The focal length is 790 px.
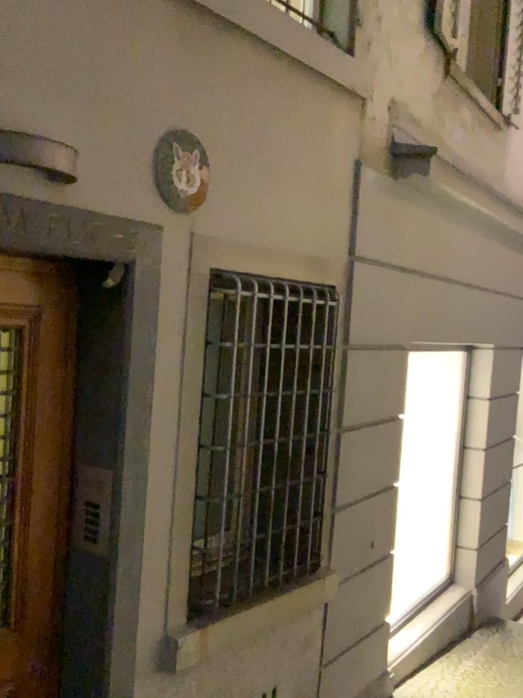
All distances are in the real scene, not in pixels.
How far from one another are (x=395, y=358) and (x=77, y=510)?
7.40 ft

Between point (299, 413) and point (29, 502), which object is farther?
point (299, 413)

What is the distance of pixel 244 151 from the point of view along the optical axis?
3114 millimetres

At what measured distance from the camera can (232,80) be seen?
3.02 m

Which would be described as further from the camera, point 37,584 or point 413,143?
point 413,143

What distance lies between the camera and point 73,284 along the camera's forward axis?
2693mm

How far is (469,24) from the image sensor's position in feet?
16.1

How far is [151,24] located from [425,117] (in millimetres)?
2271

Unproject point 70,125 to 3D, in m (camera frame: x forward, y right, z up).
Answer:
(2.39, -0.58, 0.67)

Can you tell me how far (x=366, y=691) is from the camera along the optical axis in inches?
174

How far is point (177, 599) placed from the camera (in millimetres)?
2980

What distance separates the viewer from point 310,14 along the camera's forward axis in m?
3.66

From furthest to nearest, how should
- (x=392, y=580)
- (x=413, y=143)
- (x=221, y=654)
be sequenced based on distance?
(x=392, y=580) → (x=413, y=143) → (x=221, y=654)

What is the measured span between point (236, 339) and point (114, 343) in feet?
1.88

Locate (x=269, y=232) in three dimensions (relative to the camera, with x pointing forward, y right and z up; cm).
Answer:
(330, 3, 48)

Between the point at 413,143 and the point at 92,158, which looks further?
the point at 413,143

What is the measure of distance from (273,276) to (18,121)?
135 cm

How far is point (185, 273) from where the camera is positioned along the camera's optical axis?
288cm

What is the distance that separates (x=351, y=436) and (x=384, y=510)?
26.0 inches

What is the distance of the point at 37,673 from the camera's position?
274 cm

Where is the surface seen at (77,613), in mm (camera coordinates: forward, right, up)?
(2730, -645, -928)

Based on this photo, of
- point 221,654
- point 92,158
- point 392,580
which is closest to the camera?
point 92,158

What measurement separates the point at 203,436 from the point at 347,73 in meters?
1.82
